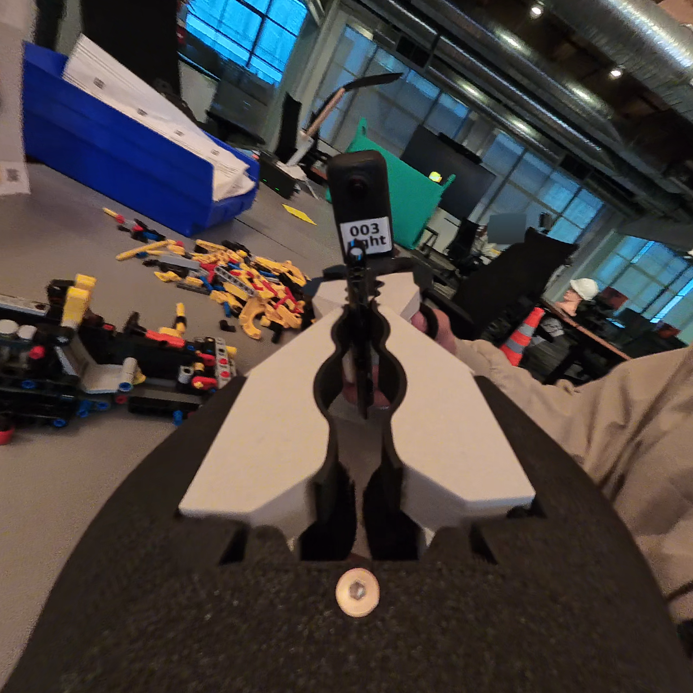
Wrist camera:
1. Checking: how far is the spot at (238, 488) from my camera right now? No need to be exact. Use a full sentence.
Seen from the camera, the spot at (238, 488) lies at a depth of 7 cm.
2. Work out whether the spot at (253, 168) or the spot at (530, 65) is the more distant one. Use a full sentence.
Of the spot at (253, 168) and the spot at (530, 65), the camera is farther from the spot at (530, 65).
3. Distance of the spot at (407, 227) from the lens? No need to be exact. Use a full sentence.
The camera depth at the spot at (407, 227) is 138 cm.
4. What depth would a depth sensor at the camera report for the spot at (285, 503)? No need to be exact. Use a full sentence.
Judging by eye, the spot at (285, 503) is 7 cm from the camera.
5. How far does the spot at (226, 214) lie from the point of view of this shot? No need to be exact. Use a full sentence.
Relative to the camera, the spot at (226, 214) sits at a depth of 52 cm.
